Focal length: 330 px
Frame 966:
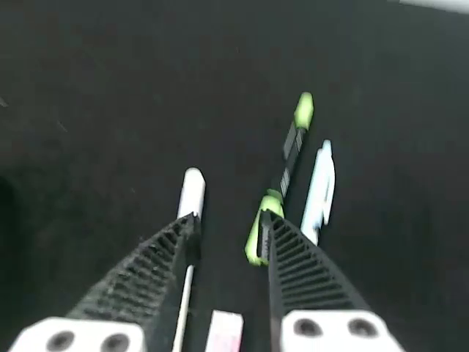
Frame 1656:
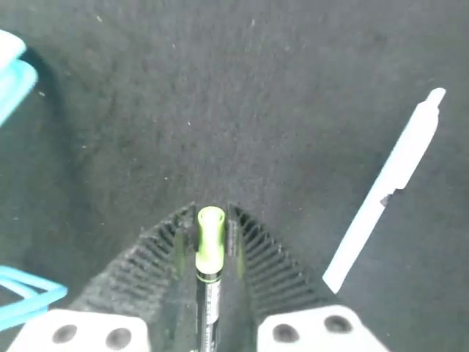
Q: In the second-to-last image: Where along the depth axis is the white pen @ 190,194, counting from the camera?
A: 0.223 m
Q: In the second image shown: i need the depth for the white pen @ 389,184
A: 0.191 m
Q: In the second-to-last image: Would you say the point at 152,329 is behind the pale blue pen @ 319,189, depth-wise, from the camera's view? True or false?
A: false
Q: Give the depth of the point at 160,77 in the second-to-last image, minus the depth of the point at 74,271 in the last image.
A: 0.064 m
